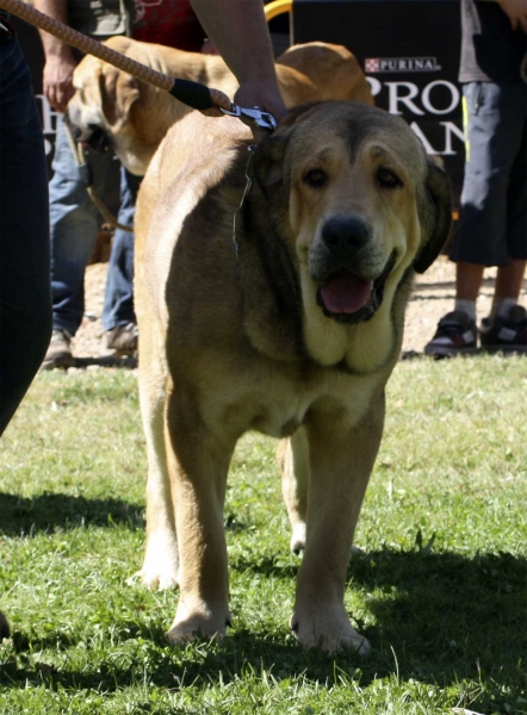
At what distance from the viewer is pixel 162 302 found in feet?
25.1

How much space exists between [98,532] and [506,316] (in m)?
7.03

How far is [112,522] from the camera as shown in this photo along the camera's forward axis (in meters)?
9.21

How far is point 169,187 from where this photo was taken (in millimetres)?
8312

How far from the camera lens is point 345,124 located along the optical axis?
673cm

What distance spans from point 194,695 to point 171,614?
1513mm

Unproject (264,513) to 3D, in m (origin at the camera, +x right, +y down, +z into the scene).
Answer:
(0.00, 0.64, 9.50)

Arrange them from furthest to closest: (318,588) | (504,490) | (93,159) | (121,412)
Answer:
1. (93,159)
2. (121,412)
3. (504,490)
4. (318,588)

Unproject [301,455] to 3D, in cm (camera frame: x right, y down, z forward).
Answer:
(14, 37, 877)

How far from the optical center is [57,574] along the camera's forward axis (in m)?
7.98

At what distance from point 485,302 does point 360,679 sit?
12.8m

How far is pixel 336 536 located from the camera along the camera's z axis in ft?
23.3

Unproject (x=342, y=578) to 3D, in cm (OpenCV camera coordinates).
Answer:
(24, 68, 712)

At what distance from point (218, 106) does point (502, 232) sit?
7633 millimetres

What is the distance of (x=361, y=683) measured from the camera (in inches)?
240

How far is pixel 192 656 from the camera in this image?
6.43 meters

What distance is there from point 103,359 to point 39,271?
952 cm

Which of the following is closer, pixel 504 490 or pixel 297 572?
pixel 297 572

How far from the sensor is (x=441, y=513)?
365 inches

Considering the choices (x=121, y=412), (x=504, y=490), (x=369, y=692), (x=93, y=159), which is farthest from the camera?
(x=93, y=159)

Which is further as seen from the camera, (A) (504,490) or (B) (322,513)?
(A) (504,490)

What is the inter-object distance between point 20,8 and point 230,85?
6891 millimetres

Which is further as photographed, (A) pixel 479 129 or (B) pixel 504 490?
(A) pixel 479 129
